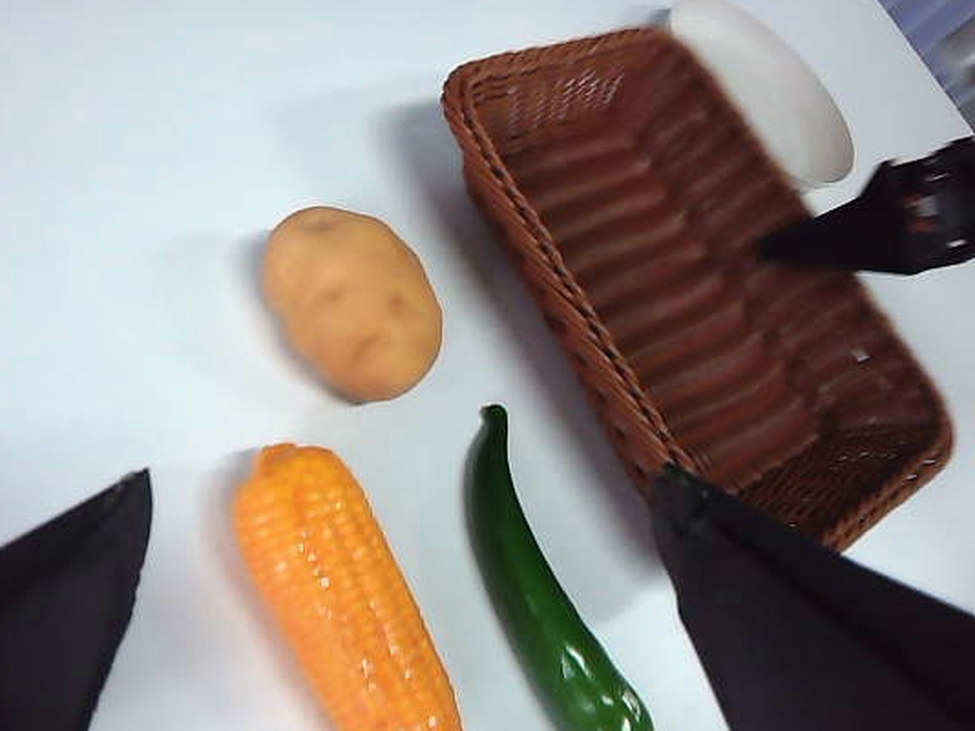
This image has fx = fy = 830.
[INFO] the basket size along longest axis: 11 inches
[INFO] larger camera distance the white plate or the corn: The white plate
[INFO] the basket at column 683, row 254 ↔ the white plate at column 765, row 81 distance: 13 inches
